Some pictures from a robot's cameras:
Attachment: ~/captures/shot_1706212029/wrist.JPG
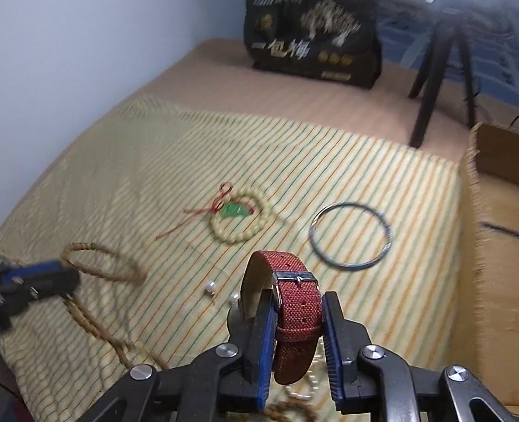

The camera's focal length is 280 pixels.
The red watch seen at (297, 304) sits 103 millimetres from the camera.
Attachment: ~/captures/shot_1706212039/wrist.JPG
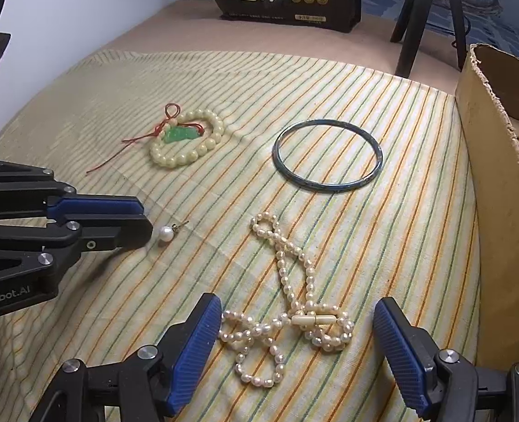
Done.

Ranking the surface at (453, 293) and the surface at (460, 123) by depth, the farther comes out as the surface at (460, 123).
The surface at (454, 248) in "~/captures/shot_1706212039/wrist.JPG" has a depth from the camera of 122 millimetres.
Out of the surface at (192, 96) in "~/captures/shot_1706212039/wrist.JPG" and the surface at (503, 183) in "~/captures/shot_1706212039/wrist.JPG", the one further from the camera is the surface at (192, 96) in "~/captures/shot_1706212039/wrist.JPG".
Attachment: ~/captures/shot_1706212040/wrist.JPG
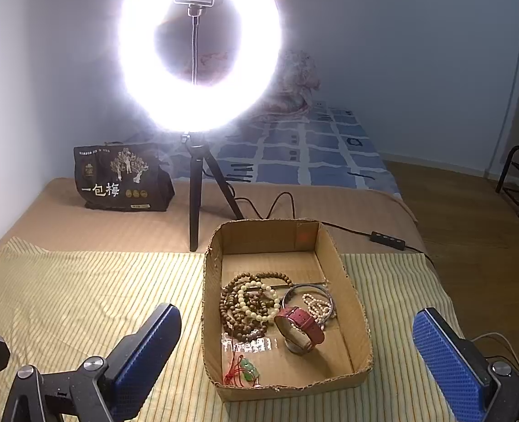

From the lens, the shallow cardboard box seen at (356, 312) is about 303 millimetres away.
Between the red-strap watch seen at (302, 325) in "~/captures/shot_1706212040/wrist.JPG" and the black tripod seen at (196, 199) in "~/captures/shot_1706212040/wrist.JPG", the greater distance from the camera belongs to the black tripod.
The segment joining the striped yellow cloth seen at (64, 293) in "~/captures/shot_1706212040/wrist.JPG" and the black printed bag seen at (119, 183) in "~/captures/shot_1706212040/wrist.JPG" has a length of 267 millimetres.
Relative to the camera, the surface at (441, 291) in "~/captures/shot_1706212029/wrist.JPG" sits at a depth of 179 millimetres.
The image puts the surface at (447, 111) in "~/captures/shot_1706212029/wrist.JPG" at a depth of 331 millimetres.
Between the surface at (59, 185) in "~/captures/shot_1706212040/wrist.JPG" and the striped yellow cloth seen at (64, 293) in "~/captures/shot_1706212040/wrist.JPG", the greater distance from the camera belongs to the surface at (59, 185) in "~/captures/shot_1706212040/wrist.JPG".
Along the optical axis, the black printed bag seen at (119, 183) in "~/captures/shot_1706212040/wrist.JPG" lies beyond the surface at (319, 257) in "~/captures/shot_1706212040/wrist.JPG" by 117 millimetres.
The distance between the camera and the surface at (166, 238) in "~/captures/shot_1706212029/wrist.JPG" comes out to 265 millimetres.
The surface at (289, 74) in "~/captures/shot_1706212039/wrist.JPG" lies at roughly 242 millimetres from the camera.
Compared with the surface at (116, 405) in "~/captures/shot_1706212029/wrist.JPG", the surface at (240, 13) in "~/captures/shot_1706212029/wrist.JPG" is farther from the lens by 599 millimetres.
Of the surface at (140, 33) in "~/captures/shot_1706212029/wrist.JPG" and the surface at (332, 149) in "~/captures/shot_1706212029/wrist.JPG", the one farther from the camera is the surface at (140, 33) in "~/captures/shot_1706212029/wrist.JPG".
